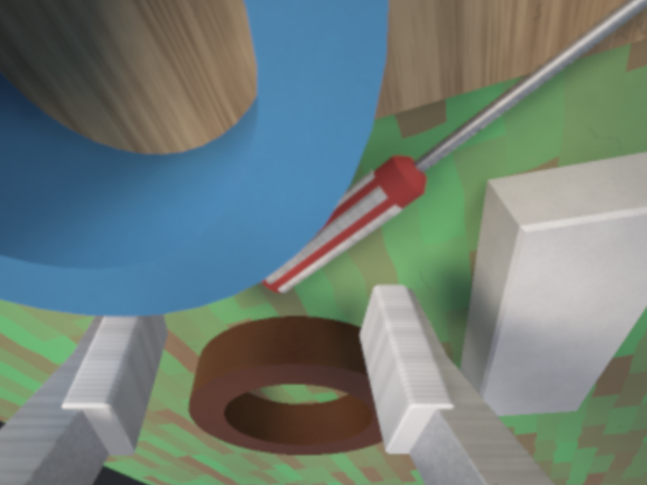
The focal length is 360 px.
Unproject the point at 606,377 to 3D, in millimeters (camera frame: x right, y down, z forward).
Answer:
(151, 72, 213)

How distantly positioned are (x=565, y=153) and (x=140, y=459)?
0.37 meters

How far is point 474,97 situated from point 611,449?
0.32 meters

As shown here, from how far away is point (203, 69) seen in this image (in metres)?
0.09

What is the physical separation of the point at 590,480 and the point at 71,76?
46.9 cm

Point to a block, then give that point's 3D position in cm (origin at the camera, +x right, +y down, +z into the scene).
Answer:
[570,273], at (7.1, 0.9, 11.4)

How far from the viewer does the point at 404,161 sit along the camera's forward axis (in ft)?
0.34

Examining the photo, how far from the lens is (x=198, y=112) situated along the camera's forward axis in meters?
0.10

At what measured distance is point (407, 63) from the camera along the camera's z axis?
9.3cm

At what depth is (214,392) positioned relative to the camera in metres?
0.16

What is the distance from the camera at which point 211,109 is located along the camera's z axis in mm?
97

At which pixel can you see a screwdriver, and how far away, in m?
[407, 175], 0.100 m

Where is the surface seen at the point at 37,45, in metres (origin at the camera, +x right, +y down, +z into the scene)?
(-0.072, -0.050, 0.082)

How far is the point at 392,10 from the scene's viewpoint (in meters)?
0.09

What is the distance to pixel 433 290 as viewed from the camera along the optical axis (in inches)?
6.16

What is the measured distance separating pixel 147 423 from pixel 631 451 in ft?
1.17
